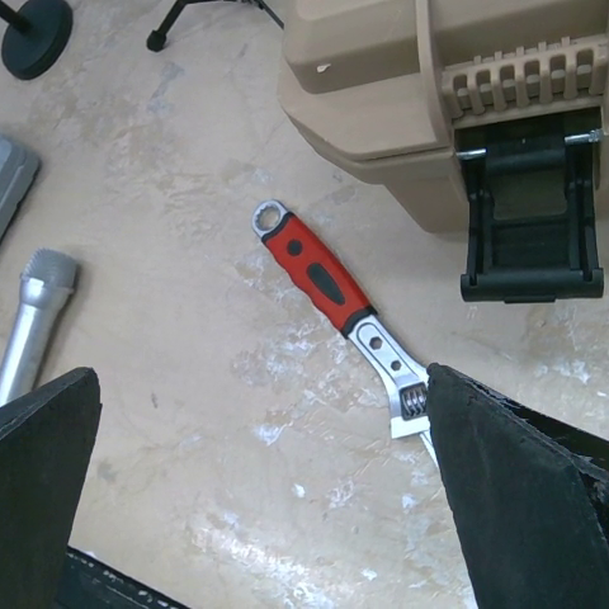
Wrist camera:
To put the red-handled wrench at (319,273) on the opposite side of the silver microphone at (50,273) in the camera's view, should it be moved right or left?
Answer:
left
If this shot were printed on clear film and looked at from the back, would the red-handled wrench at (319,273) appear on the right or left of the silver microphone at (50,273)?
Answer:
left
